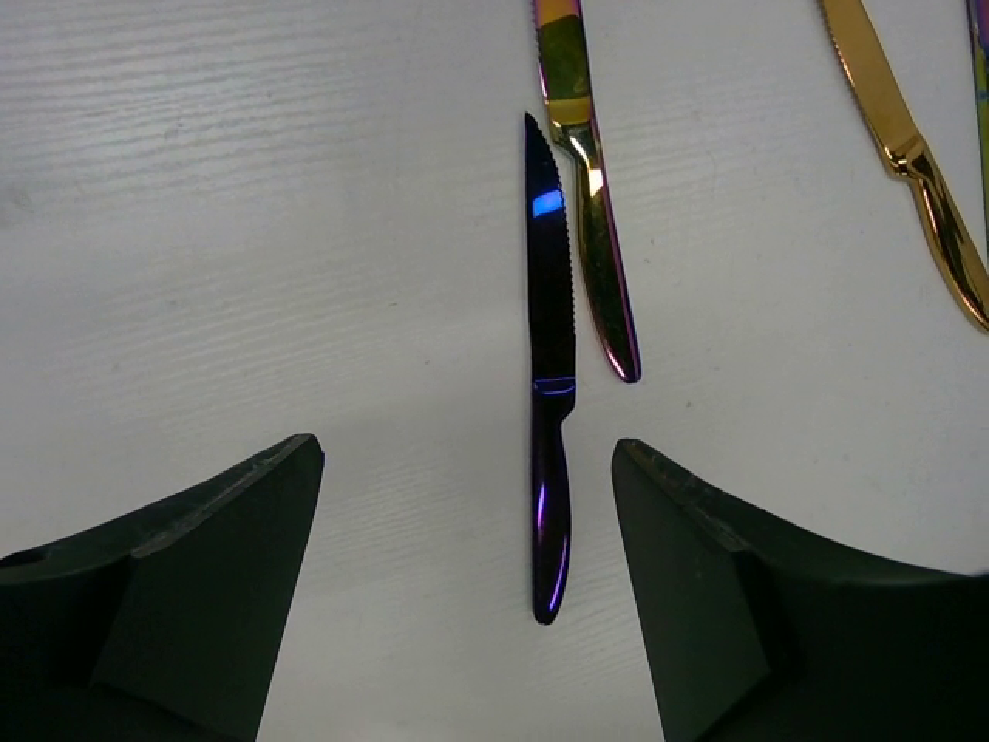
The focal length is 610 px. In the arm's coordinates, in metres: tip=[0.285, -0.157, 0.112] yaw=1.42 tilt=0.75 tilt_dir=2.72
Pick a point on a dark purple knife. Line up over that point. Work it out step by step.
Dark purple knife: at (550, 279)
Where the gripper would land: (417, 384)
Gap right in the image ≈ 0.053 m
Gap up in the image ≈ 0.041 m
Image right, in the arm's axes = (cos(yaw), sin(yaw)) = (cos(1.42), sin(1.42)) = (0.150, 0.989)
Image up, in the arm's axes = (-sin(yaw), cos(yaw)) = (-0.989, 0.150)
Move = gap right × image right + gap up × image up = 0.053 × (0.150, 0.989) + 0.041 × (-0.989, 0.150) = (-0.033, 0.059) m
New position = tip + move = (0.285, -0.157) + (-0.033, 0.059) = (0.252, -0.098) m
Length of the move = √((-0.033)² + 0.059²) = 0.068 m
Lined up before moving (within 0.02 m)? 0.068 ≥ 0.02, so no
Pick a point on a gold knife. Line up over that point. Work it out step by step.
Gold knife: at (904, 153)
Where the gripper would land: (417, 384)
Gap right in the image ≈ 0.213 m
Gap up in the image ≈ 0.097 m
Image right, in the arm's axes = (cos(yaw), sin(yaw)) = (cos(1.42), sin(1.42)) = (0.150, 0.989)
Image up, in the arm's axes = (-sin(yaw), cos(yaw)) = (-0.989, 0.150)
Move = gap right × image right + gap up × image up = 0.213 × (0.150, 0.989) + 0.097 × (-0.989, 0.150) = (-0.064, 0.225) m
New position = tip + move = (0.285, -0.157) + (-0.064, 0.225) = (0.221, 0.068) m
Length of the move = √((-0.064)² + 0.225²) = 0.234 m
Lined up before moving (within 0.02 m)? 0.234 ≥ 0.02, so no
